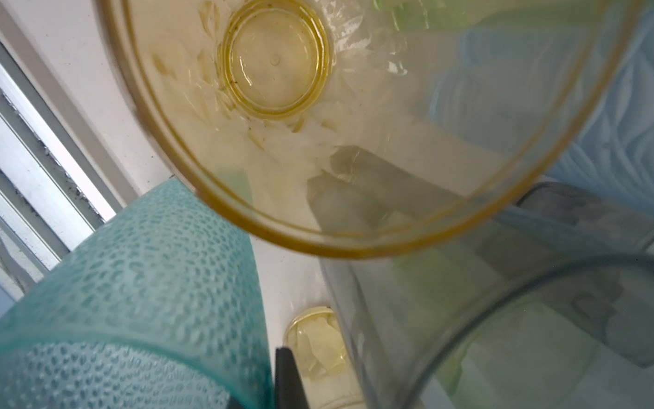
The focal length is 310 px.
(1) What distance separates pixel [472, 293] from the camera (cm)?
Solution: 7.4 cm
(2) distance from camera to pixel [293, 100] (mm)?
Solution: 180 mm
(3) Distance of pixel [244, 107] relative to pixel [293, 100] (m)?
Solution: 0.029 m
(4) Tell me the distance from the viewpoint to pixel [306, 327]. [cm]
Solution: 23.3 cm
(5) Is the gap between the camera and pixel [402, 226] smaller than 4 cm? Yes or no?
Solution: No
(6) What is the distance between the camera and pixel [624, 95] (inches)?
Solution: 4.4 in
